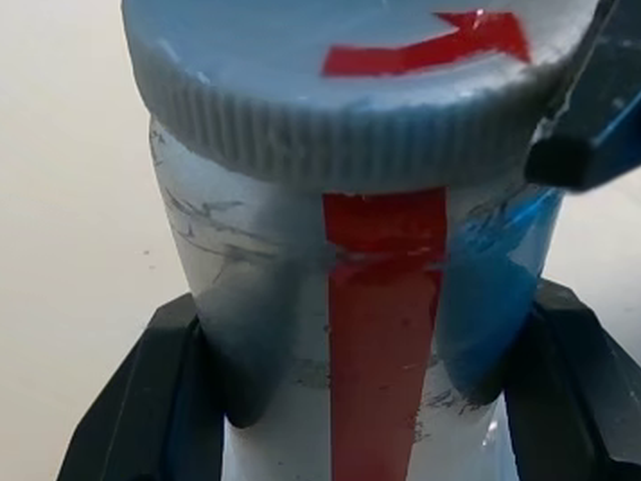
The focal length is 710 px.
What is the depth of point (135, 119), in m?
0.36
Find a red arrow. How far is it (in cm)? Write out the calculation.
Position in the image: (480, 31)
Edges: (327, 53), (523, 33)
Size in pixels = √((523 − 327)² + (53 − 33)²) = 197 px
True size ≈ 1.8 cm
Depth = focal length × true size ÷ size in pixels = 710 × 1.8 ÷ 197 = 6.5 cm
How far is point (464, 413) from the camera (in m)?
0.10
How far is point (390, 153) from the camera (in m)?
0.06
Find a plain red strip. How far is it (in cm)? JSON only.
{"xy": [385, 282], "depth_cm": 7.5}
